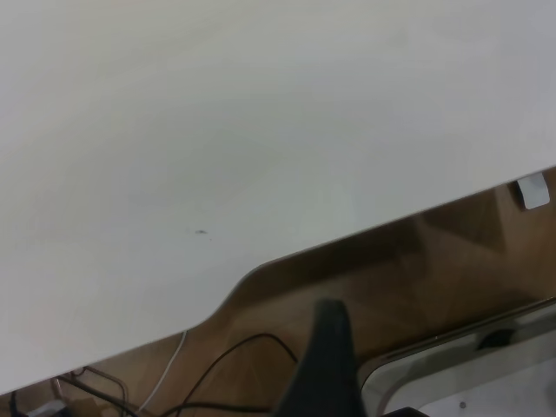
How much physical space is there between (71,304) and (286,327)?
0.852 metres

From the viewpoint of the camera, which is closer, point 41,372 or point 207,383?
point 41,372

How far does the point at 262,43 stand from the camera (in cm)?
40.0

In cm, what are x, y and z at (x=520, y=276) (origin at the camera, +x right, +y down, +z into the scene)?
(53.7, 14.1, 121.9)

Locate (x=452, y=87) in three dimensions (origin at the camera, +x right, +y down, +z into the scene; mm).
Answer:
(125, -95, 398)

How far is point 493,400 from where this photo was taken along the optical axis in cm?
80.5

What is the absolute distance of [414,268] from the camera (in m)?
1.205

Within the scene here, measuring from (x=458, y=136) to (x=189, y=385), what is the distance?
0.919 meters

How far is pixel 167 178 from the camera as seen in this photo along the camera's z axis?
14.61 inches

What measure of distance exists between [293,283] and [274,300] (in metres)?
0.055

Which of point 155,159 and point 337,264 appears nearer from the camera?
point 155,159

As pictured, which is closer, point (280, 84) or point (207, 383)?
point (280, 84)

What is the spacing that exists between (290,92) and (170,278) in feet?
0.522

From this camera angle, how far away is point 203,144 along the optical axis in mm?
378

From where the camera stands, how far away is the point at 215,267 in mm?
357

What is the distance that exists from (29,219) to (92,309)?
7.5 centimetres

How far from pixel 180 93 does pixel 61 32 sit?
9.6cm

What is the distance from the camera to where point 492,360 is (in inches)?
33.54

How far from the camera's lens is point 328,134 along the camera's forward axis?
0.384 meters

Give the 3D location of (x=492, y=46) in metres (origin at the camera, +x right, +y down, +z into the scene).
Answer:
(0.158, -0.128, 0.409)

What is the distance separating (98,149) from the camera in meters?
0.374
